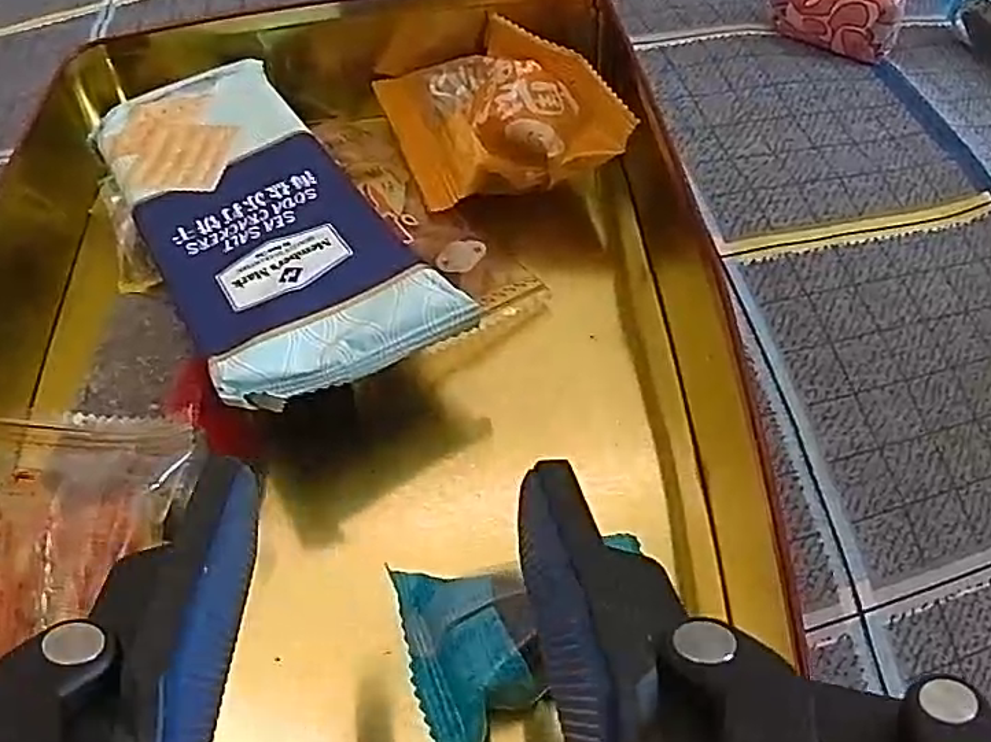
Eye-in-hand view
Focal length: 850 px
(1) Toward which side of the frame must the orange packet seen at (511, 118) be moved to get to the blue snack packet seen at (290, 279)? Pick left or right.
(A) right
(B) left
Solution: (B) left
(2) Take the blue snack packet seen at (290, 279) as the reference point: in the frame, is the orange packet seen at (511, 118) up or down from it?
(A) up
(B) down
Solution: (A) up
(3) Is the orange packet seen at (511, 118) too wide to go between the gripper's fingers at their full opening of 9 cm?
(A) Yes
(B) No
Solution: (B) No
